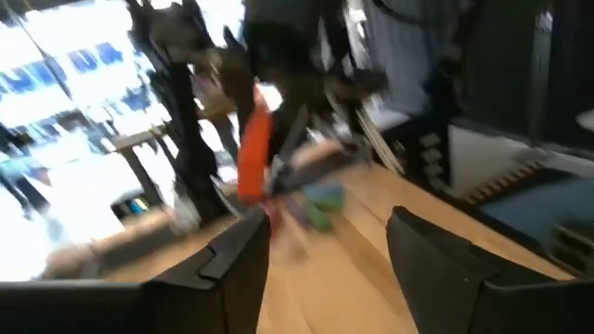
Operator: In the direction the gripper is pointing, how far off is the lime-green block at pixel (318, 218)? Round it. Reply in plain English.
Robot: The fingertips would come level with the lime-green block at pixel (318, 218) after a forward move of 36 centimeters.
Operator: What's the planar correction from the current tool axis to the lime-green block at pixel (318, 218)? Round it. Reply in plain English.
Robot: Aligning the claw with the lime-green block at pixel (318, 218) in the end effector's frame takes 2 centimeters to the right and 20 centimeters down.
